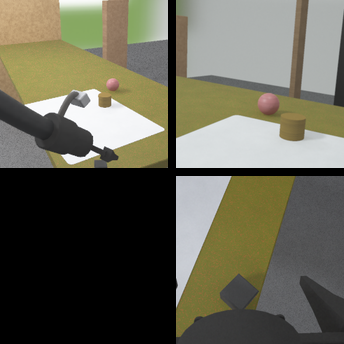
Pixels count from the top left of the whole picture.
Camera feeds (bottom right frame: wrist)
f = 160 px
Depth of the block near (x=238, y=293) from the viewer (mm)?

Roughly 165 mm.

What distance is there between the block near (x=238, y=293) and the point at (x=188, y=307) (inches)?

Roughly 2.5 in.

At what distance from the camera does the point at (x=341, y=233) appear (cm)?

Roughly 133.2 cm.

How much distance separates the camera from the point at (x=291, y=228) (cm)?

Roughly 126.0 cm.

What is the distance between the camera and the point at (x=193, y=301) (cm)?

Roughly 17.9 cm.

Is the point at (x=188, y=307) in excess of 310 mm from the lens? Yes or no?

No.

